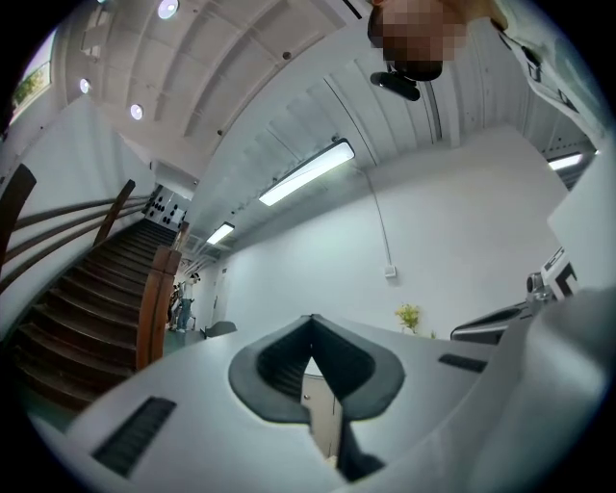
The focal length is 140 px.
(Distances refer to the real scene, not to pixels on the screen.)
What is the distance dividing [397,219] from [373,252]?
1.305ft

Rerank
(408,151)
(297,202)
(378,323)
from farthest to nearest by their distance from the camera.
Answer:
(297,202) → (408,151) → (378,323)

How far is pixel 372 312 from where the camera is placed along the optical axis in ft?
3.604

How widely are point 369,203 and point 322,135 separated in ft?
3.038

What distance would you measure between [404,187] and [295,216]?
64.11 inches

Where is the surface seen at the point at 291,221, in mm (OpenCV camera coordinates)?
(-318, -392, 2397)

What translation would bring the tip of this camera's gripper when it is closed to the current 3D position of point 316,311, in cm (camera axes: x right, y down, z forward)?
(5.5, 64.3, 133.7)

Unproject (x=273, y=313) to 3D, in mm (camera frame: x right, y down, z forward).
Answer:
(-494, 928, 1839)

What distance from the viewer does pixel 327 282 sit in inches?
59.03

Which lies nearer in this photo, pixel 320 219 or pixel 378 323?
pixel 378 323

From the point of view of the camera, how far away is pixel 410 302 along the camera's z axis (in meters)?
0.937

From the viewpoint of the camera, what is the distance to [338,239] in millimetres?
1626

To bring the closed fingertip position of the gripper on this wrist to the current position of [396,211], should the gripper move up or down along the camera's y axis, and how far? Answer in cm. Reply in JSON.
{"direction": "up", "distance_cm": 38.9}

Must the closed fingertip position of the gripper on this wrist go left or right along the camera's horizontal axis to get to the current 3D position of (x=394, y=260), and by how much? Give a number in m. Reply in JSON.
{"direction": "right", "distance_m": 0.715}

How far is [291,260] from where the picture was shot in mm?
2020

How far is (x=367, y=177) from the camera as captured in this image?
1.687m

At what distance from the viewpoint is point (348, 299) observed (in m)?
1.275

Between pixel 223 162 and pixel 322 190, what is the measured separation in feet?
4.663

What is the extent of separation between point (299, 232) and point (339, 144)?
1.295m

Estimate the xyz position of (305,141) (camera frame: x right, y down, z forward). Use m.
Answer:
(-0.052, -1.193, 1.451)

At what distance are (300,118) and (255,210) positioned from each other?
1856 mm

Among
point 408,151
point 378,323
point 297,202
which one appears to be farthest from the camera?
point 297,202

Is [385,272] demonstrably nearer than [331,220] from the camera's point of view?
Yes

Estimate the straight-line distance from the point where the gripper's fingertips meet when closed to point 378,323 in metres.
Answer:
1.212

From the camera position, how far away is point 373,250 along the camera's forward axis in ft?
4.273

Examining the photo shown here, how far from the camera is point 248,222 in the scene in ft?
10.126

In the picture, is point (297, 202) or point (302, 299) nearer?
point (302, 299)
